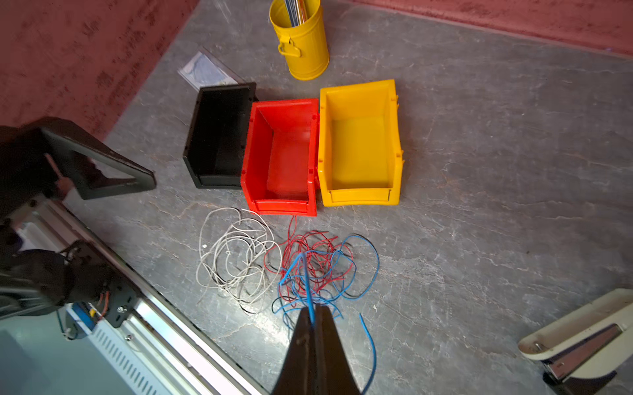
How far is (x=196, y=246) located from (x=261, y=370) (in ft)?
0.777

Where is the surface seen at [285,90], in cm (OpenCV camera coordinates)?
(-5.9, -21.1, 48.8)

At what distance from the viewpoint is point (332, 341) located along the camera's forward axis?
0.073 metres

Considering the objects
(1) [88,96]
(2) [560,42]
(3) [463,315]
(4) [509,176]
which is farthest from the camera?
(1) [88,96]

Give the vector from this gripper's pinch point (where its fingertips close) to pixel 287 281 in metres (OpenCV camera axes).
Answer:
(-0.043, 0.091, 0.285)

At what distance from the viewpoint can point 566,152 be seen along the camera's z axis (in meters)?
0.345

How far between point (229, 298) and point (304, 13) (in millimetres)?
499

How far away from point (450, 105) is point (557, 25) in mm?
230

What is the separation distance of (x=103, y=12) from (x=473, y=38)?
823 millimetres

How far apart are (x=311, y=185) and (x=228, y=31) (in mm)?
497

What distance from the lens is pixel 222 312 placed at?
0.391 m

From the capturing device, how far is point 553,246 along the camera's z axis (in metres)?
0.318

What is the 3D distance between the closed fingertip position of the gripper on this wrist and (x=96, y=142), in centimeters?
21.8

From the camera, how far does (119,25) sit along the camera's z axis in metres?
0.560

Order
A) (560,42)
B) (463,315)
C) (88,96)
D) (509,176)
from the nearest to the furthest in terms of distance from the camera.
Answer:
(463,315)
(509,176)
(560,42)
(88,96)

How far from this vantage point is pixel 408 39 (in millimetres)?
457

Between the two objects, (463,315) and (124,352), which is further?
(124,352)

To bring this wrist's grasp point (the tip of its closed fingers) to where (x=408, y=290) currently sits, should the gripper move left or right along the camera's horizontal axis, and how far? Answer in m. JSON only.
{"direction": "right", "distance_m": 0.148}

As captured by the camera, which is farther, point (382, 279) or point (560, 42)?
point (560, 42)

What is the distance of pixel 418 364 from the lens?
1.034 ft

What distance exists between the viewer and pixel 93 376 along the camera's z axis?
0.406 metres

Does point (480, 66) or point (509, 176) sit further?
point (480, 66)

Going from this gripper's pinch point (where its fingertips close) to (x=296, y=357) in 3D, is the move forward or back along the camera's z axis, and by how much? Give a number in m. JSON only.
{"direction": "back", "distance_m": 0.028}

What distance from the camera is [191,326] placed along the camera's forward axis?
1.312ft

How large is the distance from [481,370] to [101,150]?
48.8cm

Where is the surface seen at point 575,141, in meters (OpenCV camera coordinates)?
(0.412, -0.075, 0.346)

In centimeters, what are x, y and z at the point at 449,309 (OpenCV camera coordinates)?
(20.1, 15.9, 32.4)
